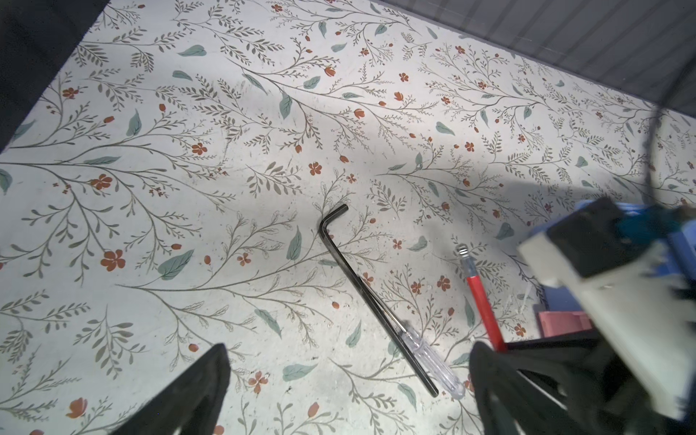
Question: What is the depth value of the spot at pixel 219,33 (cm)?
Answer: 33 cm.

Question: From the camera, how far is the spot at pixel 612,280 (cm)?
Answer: 12 cm.

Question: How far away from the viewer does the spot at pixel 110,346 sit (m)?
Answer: 0.20 m.

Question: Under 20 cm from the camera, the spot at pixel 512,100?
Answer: No.

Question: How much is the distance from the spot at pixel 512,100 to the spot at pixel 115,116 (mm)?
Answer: 565 mm.

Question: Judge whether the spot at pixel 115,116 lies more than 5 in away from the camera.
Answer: Yes.

